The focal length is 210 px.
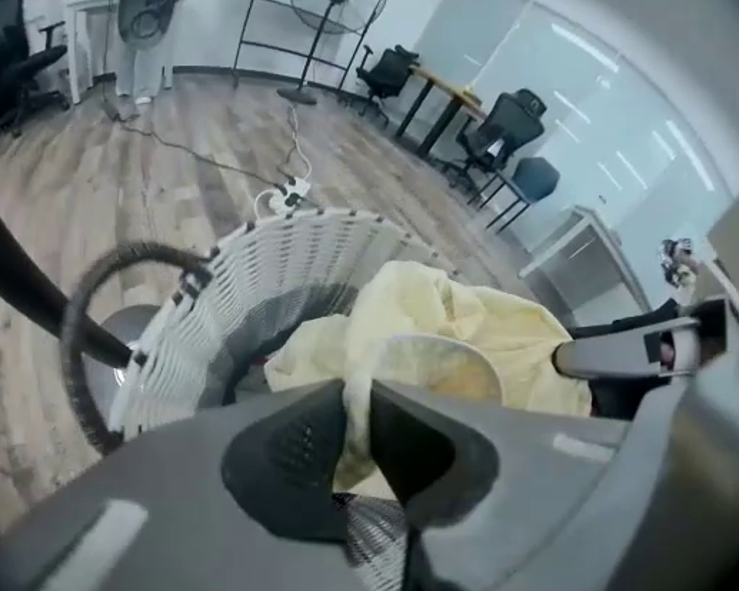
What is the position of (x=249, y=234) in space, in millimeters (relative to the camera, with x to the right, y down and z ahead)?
(-101, -50, 161)

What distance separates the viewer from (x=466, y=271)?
44.95 inches

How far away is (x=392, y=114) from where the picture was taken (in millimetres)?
2551

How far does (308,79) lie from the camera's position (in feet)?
6.010

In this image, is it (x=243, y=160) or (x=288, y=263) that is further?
(x=243, y=160)

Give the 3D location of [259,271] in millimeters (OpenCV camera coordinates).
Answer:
(-117, -24, 212)

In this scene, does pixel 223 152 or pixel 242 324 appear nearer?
pixel 242 324

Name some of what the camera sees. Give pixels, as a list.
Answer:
- yellow cloth (462, 333)

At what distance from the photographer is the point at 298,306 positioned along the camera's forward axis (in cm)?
35.3

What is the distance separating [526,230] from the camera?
2.150 metres

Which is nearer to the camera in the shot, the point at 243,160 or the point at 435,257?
the point at 435,257

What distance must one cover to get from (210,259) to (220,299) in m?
0.055

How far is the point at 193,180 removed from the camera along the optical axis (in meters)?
0.580

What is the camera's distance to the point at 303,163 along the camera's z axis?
0.933 metres

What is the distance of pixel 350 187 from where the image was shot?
1008mm

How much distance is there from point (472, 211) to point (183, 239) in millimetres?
2054

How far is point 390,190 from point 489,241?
940 mm

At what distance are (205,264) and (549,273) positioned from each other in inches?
116.21
